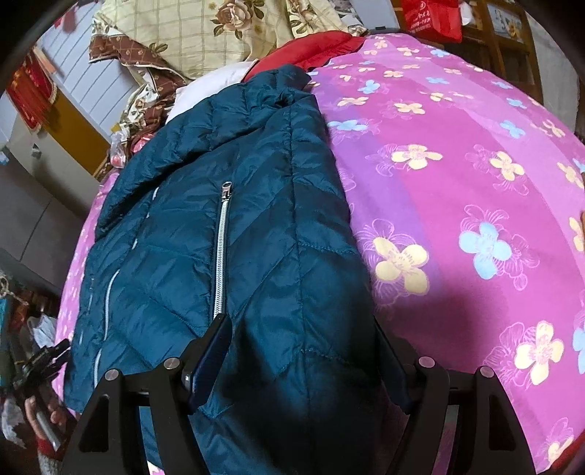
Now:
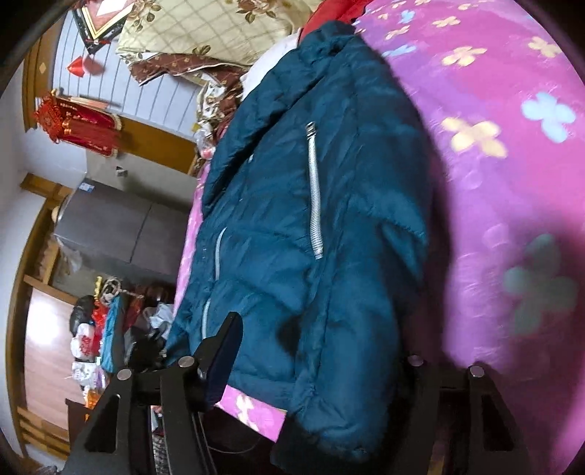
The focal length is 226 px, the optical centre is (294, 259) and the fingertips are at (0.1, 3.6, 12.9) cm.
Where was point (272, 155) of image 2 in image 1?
[178, 206]
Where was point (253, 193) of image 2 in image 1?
[152, 244]
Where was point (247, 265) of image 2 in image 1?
[142, 337]
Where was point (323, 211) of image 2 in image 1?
[227, 308]
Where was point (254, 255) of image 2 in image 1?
[149, 328]
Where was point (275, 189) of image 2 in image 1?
[177, 253]
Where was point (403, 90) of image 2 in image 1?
[340, 179]
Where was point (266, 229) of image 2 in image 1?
[164, 302]
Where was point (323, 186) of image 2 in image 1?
[230, 276]
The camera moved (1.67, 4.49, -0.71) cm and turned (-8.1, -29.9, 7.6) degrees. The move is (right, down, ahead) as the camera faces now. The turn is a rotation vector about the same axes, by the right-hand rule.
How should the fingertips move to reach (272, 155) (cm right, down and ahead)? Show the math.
Match in image 1: (178, 206)
Lens distortion: too large to triangulate
Depth by eye ≈ 26.3 cm
Right of the camera ≈ -2.9 cm
Down from the camera ≈ -13.1 cm
Offset = (right, down, depth) − fingertips = (-2.9, -13.1, 26.3) − (0.1, 3.6, 12.9) = (-3.0, -16.7, 13.4) cm
Would the fingertips close on that exact spot? no
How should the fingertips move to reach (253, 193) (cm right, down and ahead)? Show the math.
Match in image 1: (152, 244)
Lens distortion: too large to triangulate
Depth by eye ≈ 27.0 cm
Right of the camera ≈ -5.2 cm
Down from the camera ≈ -8.2 cm
Offset = (right, down, depth) − fingertips = (-5.2, -8.2, 27.0) − (0.1, 3.6, 12.9) = (-5.3, -11.8, 14.1) cm
Would the fingertips close on that exact spot? no
